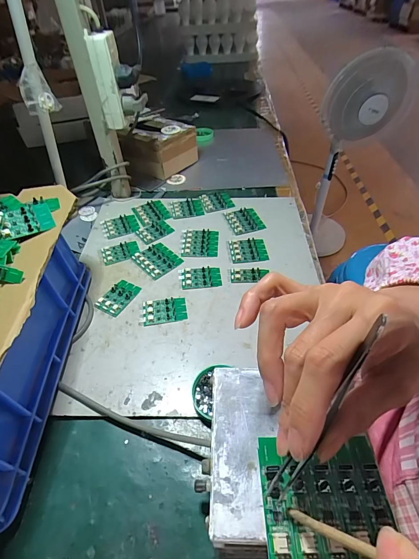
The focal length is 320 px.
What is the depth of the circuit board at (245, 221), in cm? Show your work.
Edges: (224, 213), (265, 228)
Real span ≈ 8.4 cm
Apparent span = √((265 - 224)² + (228 - 213)²) = 44 px
Distance from the camera = focal length × real span / apparent span = 320 × 8.4 / 44 = 61.1 cm
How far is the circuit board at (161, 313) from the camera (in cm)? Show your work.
Edges: (141, 315), (186, 308)
Real span ≈ 6.6 cm
Apparent span = √((186 - 141)² + (315 - 308)²) = 46 px
Distance from the camera = focal length × real span / apparent span = 320 × 6.6 / 46 = 45.9 cm
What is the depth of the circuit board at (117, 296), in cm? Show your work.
Edges: (103, 312), (132, 283)
Real span ≈ 6.2 cm
Apparent span = √((132 - 103)² + (312 - 283)²) = 41 px
Distance from the camera = focal length × real span / apparent span = 320 × 6.2 / 41 = 48.4 cm
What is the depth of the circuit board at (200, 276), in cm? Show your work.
Edges: (179, 279), (221, 275)
Real span ≈ 6.6 cm
Apparent span = √((221 - 179)² + (279 - 275)²) = 42 px
Distance from the camera = focal length × real span / apparent span = 320 × 6.6 / 42 = 50.3 cm
